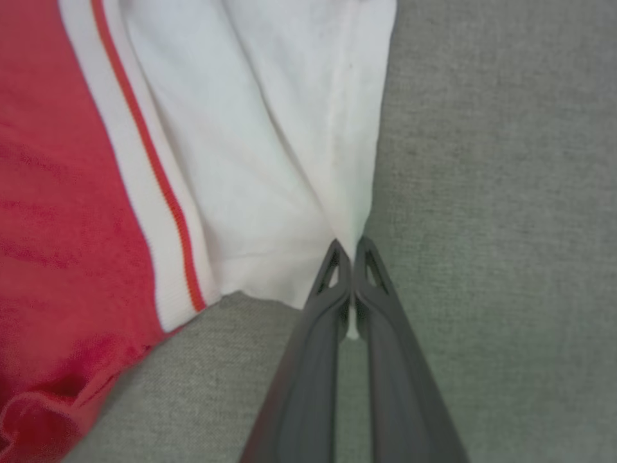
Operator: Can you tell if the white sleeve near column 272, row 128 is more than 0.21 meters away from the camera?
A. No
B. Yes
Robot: A.
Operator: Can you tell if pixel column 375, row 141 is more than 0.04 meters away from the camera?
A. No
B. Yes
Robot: B.
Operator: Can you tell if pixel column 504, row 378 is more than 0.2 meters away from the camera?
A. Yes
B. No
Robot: B.
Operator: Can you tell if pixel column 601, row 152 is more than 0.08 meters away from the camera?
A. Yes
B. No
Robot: A.
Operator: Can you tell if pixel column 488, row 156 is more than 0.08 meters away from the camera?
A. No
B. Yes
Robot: B.
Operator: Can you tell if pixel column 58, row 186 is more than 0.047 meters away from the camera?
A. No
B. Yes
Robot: B.
